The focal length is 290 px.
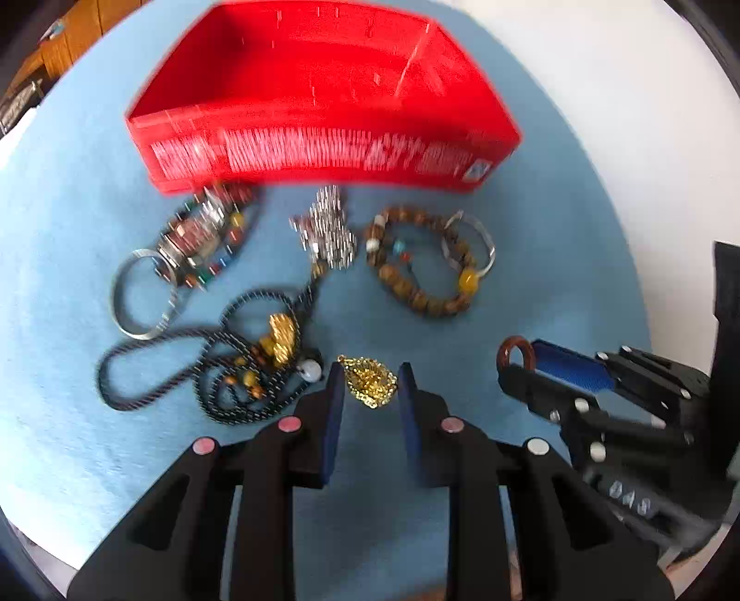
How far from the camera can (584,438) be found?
88 millimetres

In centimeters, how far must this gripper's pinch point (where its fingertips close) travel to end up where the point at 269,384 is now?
5.5

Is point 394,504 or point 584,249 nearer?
point 394,504

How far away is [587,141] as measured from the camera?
0.385 meters

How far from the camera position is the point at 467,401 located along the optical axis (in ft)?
0.574

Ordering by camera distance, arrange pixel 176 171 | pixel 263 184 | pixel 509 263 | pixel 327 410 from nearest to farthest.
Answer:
1. pixel 327 410
2. pixel 176 171
3. pixel 263 184
4. pixel 509 263

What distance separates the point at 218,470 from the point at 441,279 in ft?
0.560

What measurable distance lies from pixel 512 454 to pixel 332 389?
67 mm

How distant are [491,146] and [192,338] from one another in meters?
0.218

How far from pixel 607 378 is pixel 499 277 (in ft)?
0.382

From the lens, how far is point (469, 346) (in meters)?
0.185

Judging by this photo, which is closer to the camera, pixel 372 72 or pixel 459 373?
pixel 459 373

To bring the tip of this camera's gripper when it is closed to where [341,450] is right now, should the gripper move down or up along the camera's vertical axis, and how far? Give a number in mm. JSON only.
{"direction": "down", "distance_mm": 49}

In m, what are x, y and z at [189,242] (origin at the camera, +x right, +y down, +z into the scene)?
(-0.106, -0.035, 0.139)

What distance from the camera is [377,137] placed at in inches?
5.65

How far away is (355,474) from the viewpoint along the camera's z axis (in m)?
0.144

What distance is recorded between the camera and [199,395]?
129mm

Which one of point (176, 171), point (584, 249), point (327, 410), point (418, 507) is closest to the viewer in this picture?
point (327, 410)

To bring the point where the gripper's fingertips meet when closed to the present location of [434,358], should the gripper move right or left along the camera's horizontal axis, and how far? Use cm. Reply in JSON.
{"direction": "right", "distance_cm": 4.0}

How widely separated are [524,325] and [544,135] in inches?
13.02

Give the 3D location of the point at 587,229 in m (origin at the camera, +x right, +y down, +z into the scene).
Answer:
(0.283, -0.097, 0.284)

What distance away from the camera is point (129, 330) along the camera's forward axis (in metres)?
0.123

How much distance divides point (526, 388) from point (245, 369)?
5.97 inches

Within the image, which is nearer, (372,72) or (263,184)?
(263,184)

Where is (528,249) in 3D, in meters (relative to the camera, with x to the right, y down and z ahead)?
(0.145, -0.049, 0.229)

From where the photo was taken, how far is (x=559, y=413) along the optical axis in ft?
0.378

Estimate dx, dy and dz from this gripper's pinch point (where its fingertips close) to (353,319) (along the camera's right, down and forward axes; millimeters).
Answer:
(-10, -25, 36)
